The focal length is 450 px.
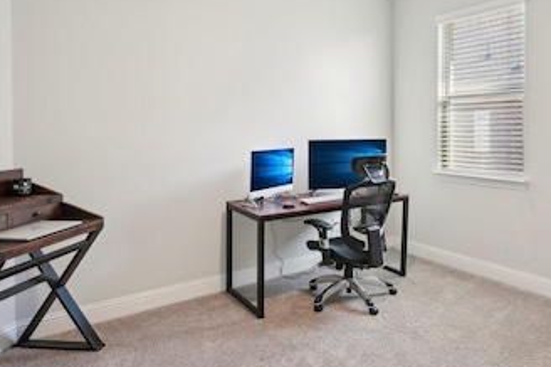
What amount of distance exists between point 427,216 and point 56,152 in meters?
2.99

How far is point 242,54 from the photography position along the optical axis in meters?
3.47

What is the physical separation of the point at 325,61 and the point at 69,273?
8.12 feet

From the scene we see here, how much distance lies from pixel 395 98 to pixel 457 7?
42.7 inches

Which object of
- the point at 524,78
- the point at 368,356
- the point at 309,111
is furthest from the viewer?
the point at 309,111

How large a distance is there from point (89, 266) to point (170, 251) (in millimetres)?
497

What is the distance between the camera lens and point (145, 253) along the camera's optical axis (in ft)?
10.8

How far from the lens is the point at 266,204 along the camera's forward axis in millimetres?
3402

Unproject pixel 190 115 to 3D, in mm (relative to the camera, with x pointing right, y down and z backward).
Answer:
(-580, -506, -3321)

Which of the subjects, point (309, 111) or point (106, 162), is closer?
point (106, 162)

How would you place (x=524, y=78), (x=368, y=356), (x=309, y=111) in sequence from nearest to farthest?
1. (x=368, y=356)
2. (x=524, y=78)
3. (x=309, y=111)

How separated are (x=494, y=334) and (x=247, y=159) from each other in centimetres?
211

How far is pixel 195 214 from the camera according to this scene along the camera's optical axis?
135 inches

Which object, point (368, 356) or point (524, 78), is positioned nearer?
point (368, 356)

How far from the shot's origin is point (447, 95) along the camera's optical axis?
3.77 m

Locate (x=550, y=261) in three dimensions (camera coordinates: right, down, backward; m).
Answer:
(2.01, 0.57, -3.06)

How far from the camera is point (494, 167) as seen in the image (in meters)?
3.42

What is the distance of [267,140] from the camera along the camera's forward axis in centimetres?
367

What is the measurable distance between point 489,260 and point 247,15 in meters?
2.76

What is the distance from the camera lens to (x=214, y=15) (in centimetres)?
332

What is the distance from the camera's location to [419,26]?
3938 mm

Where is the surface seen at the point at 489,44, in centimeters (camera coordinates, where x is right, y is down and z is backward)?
(177, -114, -334)
